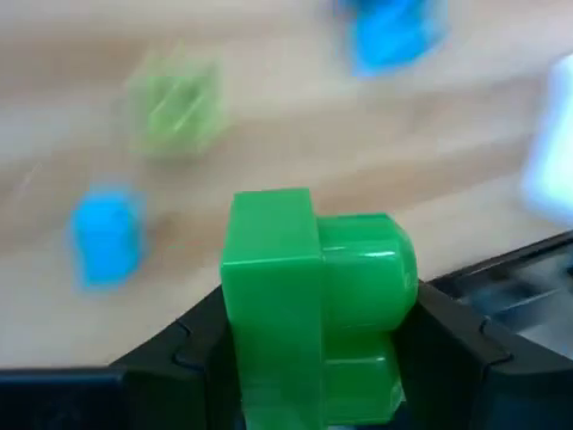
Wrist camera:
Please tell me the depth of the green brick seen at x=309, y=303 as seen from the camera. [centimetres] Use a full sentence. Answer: In camera coordinates, the green brick seen at x=309, y=303 has a depth of 7.4 centimeters.
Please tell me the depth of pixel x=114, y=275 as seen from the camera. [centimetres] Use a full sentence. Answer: In camera coordinates, pixel x=114, y=275 has a depth of 17.0 centimeters.
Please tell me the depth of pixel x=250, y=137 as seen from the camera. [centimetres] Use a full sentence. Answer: In camera coordinates, pixel x=250, y=137 has a depth of 20.9 centimeters.
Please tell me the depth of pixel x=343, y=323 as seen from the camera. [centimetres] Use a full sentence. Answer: In camera coordinates, pixel x=343, y=323 has a depth of 8.0 centimeters.
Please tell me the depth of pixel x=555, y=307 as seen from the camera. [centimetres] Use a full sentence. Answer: In camera coordinates, pixel x=555, y=307 has a depth of 27.0 centimeters.
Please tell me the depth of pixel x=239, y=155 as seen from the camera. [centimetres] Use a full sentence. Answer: In camera coordinates, pixel x=239, y=155 has a depth of 20.9 centimeters.
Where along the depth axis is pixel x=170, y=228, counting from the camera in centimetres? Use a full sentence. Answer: The depth of pixel x=170, y=228 is 20.6 centimeters.
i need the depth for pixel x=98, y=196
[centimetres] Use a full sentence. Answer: From where the picture was taken, pixel x=98, y=196 is about 18.7 centimeters away.
